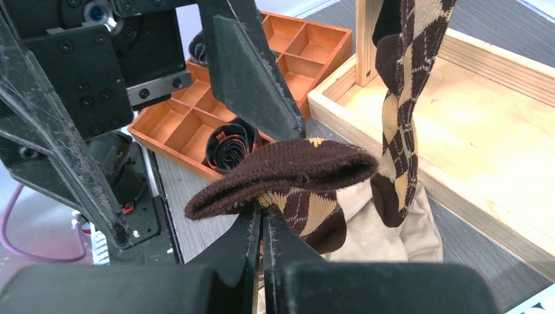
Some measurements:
Q: Which sits closer to the camera, the brown argyle sock @ [292, 167] or the spot at pixel [216, 122], in this frame?
[A] the spot at pixel [216, 122]
[B] the brown argyle sock @ [292, 167]
A: B
Q: How much distance separates the camera from the orange compartment tray @ [298, 66]?
[A] 0.596 meters
[B] 0.144 meters
[C] 1.211 meters
[D] 0.293 meters
A: A
Q: Work out how far the spot at pixel [510, 190] is from the camera's viewpoint.
[A] 0.844 meters
[B] 0.431 meters
A: B
Q: Depth of the spot at pixel [279, 37] from the viewer?
[A] 2.399 meters
[B] 0.668 meters
[C] 1.266 meters
A: B
Q: Is the spot at pixel [553, 1] or the spot at pixel [144, 20] the nearer one?
[A] the spot at pixel [144, 20]
[B] the spot at pixel [553, 1]
A: A
